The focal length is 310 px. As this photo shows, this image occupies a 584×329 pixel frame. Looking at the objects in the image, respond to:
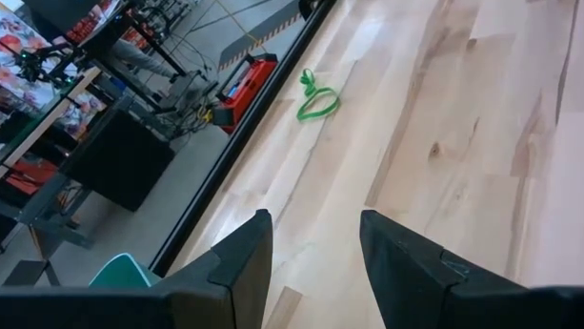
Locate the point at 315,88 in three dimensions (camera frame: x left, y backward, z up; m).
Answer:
(-0.035, -0.456, 0.112)

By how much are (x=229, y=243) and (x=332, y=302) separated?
8.05 inches

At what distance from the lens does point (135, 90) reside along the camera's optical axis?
2.92 meters

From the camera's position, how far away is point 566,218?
201mm

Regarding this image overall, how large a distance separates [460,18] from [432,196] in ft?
0.81

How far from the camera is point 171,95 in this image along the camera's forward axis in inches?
124.22

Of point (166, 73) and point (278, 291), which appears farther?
point (166, 73)

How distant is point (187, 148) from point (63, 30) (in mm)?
1302

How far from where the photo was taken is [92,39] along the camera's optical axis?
2437mm

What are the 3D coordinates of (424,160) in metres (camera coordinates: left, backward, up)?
(-0.122, -0.285, 0.003)

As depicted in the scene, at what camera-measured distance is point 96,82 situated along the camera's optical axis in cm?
255.2

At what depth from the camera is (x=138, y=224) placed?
7.458ft

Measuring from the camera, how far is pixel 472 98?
0.30 meters

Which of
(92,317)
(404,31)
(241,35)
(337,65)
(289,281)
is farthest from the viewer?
(241,35)

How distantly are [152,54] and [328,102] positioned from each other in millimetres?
3407

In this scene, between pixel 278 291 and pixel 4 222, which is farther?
pixel 4 222

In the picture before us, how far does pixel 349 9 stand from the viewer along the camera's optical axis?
546mm

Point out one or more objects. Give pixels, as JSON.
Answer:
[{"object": "green band", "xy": [316, 97]}]
